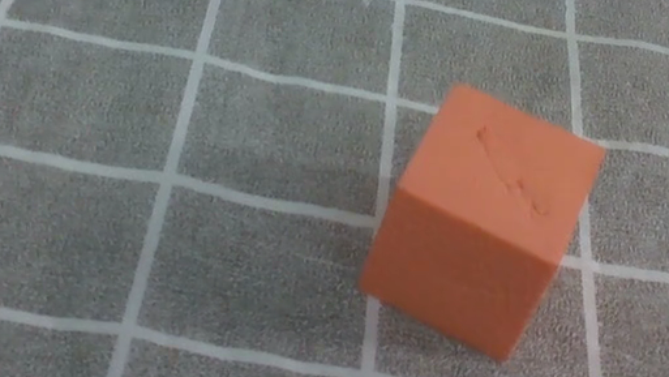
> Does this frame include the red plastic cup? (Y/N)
N
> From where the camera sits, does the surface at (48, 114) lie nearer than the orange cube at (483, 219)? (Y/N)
N
